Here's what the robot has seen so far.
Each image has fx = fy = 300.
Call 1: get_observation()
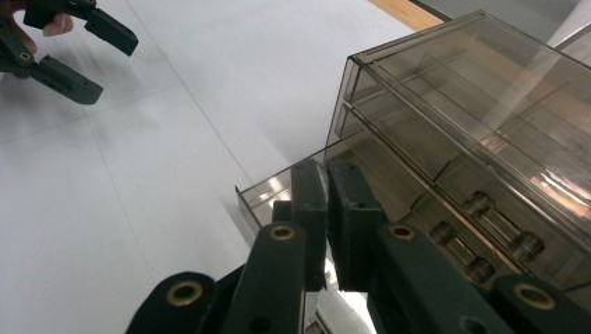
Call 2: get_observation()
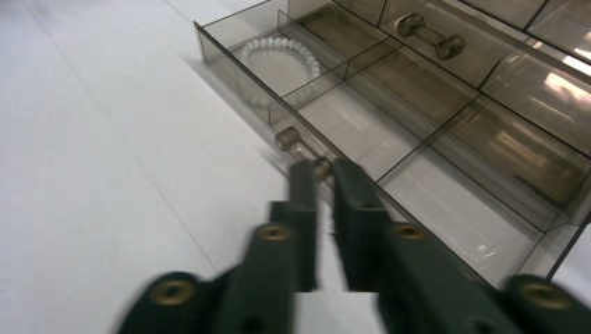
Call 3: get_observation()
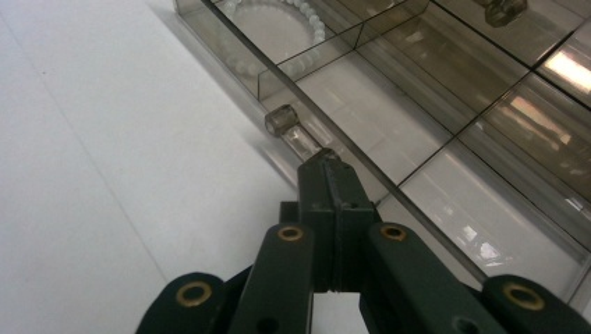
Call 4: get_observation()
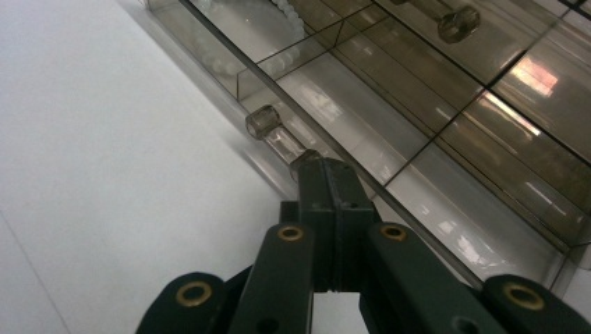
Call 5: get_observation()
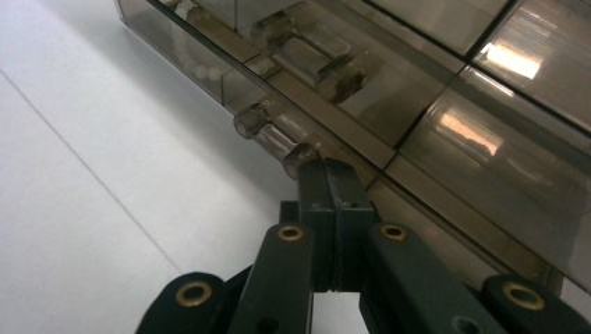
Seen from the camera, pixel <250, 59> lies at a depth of 9.7 cm.
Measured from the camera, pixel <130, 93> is 13.6 cm away.
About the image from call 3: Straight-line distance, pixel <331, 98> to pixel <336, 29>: 5.4 cm.
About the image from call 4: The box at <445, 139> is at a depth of 14.4 cm.
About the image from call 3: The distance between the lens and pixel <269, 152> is 13.2 cm.
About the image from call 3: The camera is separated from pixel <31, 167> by 11.5 cm.
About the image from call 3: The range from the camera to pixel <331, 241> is 7.2 cm.
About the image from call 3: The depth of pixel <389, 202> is 12.6 cm.
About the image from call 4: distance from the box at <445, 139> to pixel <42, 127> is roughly 17.1 cm
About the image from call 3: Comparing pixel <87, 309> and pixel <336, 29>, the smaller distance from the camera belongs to pixel <87, 309>.
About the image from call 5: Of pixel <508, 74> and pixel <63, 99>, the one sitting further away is pixel <63, 99>.
